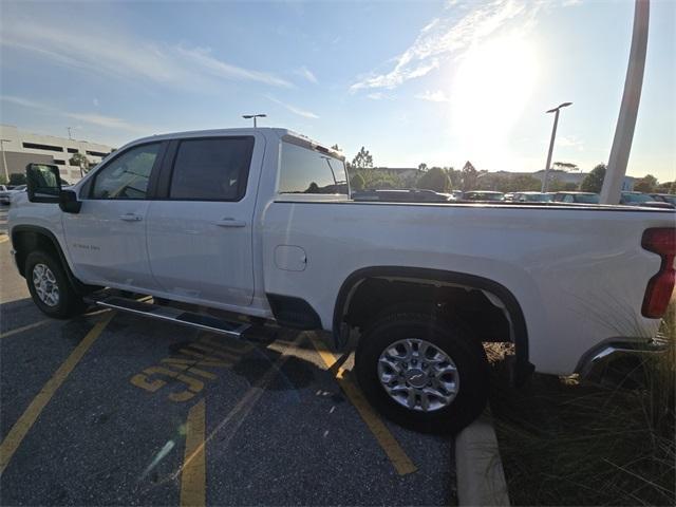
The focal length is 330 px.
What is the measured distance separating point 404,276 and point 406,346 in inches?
20.5

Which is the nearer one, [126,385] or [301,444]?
[301,444]

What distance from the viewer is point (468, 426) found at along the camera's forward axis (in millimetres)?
2303

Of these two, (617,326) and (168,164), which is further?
(168,164)

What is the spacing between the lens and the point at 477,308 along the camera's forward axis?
2453mm

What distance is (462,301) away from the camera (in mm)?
2432

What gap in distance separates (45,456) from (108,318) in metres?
2.40

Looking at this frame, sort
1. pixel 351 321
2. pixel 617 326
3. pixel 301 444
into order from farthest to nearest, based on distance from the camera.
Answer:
pixel 351 321, pixel 301 444, pixel 617 326

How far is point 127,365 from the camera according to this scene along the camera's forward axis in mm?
3189

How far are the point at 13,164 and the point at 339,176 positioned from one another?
92578mm

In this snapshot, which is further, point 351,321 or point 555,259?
point 351,321

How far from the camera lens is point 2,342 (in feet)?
11.8

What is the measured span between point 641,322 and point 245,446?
2.51 m

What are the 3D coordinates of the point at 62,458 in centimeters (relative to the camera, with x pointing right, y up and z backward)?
(-176, -131, -212)

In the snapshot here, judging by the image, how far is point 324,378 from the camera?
3.09 meters

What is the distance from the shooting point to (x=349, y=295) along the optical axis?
95.3 inches

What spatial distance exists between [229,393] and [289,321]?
0.83 meters

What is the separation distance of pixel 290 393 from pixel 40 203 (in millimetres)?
3612

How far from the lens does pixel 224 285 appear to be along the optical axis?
2.90 m

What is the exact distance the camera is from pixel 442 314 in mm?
2305

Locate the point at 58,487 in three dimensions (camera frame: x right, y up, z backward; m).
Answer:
(-1.63, -1.37, -1.94)

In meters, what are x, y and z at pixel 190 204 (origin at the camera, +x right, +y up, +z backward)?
(-1.31, 0.44, -2.95)

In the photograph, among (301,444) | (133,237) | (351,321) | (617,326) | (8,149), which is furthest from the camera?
(8,149)
